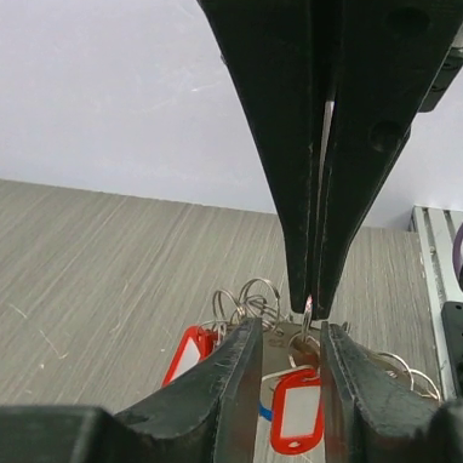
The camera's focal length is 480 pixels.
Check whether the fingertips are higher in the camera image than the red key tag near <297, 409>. Yes.
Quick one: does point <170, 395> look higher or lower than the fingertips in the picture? Lower.
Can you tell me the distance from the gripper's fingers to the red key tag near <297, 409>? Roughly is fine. 5cm.
